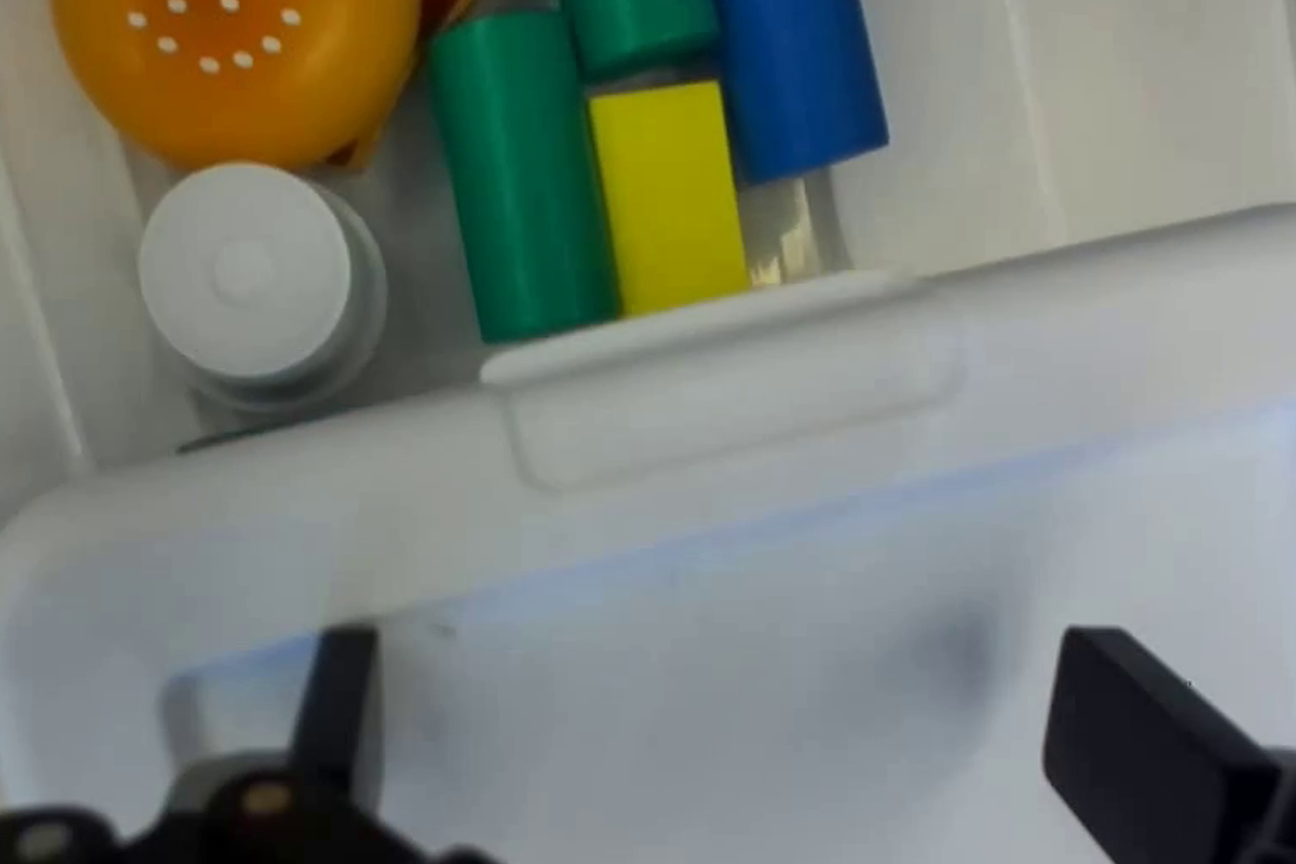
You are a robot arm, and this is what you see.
the lid seen at (243,241) - width - 3.5 centimeters
the lid seen at (243,241) distance from lens - 20.3 centimeters
